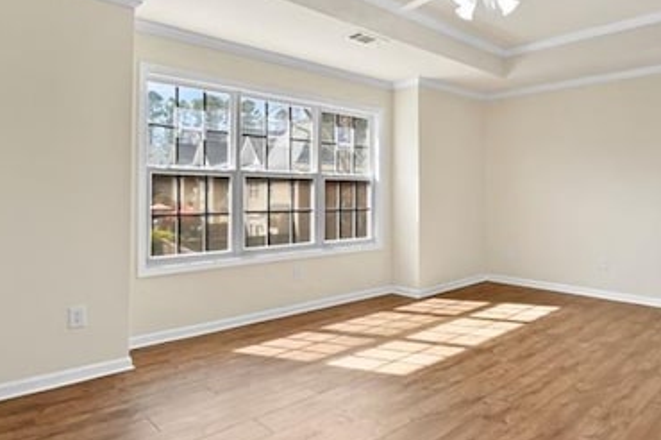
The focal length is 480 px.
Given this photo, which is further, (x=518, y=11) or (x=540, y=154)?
(x=540, y=154)

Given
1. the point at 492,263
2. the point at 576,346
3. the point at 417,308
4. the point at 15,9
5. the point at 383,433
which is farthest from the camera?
the point at 492,263

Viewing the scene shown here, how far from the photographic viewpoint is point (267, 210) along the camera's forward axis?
4812mm

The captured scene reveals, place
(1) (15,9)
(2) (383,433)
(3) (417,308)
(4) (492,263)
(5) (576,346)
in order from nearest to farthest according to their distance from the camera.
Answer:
(2) (383,433), (1) (15,9), (5) (576,346), (3) (417,308), (4) (492,263)

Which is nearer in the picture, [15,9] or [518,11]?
[15,9]

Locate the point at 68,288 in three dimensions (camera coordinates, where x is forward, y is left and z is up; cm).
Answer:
(323, 163, -43)

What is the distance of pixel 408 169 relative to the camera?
5569mm

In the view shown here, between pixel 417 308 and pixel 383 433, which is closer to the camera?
pixel 383 433

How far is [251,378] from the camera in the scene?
10.6 feet

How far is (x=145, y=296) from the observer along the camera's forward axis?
397 cm

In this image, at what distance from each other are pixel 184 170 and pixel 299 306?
5.70 ft

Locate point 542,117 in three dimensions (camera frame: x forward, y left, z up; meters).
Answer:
(5.67, -2.66, 1.28)

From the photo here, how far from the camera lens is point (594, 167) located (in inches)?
205

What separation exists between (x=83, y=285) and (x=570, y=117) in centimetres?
520

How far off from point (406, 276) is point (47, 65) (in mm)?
4005

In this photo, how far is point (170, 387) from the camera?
3122 mm

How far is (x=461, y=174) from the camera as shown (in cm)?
600

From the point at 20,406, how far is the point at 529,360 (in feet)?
10.5

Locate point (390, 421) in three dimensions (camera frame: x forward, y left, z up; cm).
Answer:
(255, -33, -106)

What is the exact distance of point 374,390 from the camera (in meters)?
2.95

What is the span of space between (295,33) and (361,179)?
208cm

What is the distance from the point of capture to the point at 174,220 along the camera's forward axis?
4198 mm

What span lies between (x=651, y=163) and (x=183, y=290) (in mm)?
4815
